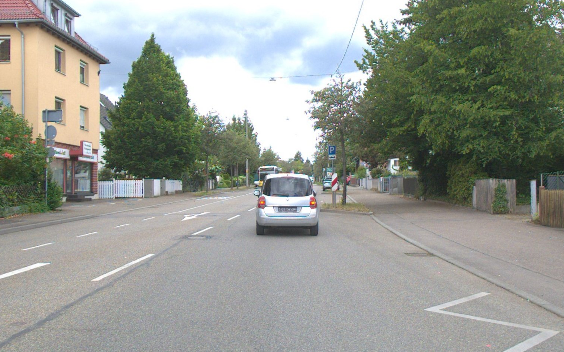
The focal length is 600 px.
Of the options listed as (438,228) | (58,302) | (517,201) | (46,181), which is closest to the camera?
(58,302)

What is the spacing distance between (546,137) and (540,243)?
992cm

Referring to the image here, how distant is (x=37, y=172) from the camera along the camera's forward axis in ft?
81.5

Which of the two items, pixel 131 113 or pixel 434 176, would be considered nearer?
pixel 434 176

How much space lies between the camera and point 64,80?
35177 millimetres

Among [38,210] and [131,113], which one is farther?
[131,113]

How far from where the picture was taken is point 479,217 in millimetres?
20582

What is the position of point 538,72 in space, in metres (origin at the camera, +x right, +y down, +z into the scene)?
(9.29, -3.57, 21.64)

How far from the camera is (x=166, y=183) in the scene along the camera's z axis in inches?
1917

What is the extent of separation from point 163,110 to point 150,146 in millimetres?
3270

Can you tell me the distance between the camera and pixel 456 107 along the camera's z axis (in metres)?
21.9

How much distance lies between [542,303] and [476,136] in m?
16.4

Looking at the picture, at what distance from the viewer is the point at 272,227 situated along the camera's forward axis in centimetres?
1503

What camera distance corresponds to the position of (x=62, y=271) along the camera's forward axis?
10.1m

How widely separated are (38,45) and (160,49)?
710 inches

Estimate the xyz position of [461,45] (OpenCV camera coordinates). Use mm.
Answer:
(7540, -5207, 25060)

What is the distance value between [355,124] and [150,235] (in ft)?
42.7

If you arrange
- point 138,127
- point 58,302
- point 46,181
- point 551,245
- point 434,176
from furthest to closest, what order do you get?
point 138,127
point 434,176
point 46,181
point 551,245
point 58,302

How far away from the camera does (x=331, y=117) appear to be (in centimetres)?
2605

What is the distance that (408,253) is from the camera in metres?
12.5

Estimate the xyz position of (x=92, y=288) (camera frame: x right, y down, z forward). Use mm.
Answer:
(-2685, 1517, 8514)

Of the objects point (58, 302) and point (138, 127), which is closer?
point (58, 302)

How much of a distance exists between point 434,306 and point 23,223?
1750 centimetres
